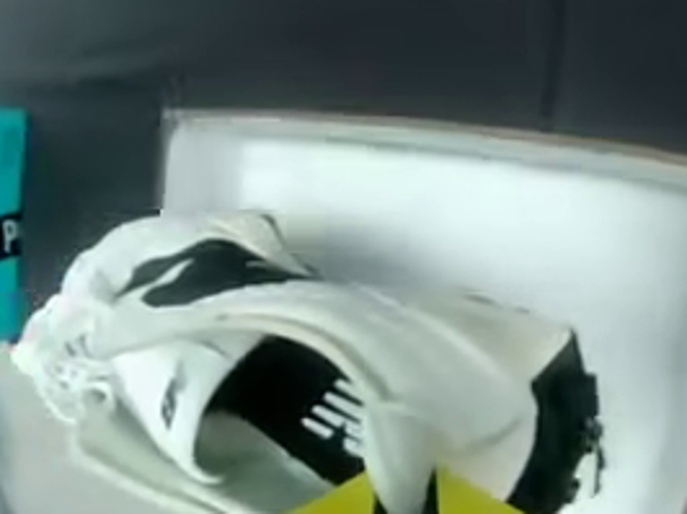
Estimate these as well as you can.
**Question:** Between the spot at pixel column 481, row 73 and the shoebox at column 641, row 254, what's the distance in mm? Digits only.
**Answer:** 170

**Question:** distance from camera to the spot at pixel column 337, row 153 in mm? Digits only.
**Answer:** 415

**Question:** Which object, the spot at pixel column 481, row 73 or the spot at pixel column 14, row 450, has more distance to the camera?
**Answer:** spot at pixel column 14, row 450

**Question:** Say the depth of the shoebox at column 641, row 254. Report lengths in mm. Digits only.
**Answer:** 327

